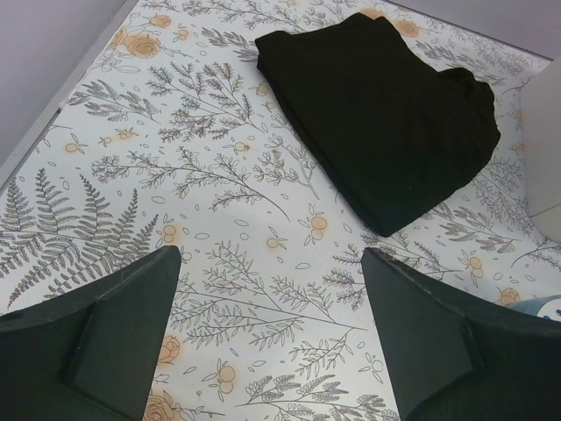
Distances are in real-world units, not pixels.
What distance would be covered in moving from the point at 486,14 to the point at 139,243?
48.2 cm

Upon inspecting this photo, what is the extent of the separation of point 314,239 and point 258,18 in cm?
24.9

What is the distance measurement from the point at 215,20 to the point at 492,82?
312mm

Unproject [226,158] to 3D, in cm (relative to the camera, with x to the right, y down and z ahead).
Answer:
(-4.0, -4.7, 29.0)

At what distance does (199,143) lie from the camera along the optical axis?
0.957ft

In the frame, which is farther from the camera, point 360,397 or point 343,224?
point 343,224

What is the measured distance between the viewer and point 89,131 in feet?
0.92

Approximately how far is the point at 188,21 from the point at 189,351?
310mm

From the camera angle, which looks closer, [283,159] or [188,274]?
[188,274]

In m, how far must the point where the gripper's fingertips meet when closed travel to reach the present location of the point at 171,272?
0.04

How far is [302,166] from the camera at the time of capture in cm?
29.9

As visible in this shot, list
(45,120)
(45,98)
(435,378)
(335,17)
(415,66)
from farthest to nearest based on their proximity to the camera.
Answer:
1. (335,17)
2. (415,66)
3. (45,98)
4. (45,120)
5. (435,378)

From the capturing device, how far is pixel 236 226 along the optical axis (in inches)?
10.55

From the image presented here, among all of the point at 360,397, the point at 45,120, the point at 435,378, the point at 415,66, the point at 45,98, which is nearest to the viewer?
the point at 435,378

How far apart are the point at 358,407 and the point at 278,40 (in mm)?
304

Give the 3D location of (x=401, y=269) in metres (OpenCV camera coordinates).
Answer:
(0.042, 0.018, 0.113)

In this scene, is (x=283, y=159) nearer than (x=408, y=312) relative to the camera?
No

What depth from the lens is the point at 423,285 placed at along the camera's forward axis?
0.325ft

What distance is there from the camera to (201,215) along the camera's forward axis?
0.876 ft

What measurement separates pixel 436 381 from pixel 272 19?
1.240 ft

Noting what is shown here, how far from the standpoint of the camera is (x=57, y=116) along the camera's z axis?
28.1 cm

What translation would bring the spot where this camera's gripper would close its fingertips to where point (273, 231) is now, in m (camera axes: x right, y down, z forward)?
(0.002, -0.004, 0.122)

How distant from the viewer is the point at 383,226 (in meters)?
0.27

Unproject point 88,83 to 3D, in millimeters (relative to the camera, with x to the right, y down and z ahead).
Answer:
(-162, -114, 298)

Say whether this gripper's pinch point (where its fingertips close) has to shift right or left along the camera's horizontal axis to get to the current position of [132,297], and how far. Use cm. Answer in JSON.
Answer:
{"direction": "left", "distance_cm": 4.1}

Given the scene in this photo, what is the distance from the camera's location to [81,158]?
0.885ft

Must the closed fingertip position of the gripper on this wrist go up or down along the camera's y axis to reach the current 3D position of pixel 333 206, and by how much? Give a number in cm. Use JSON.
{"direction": "up", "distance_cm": 2.4}
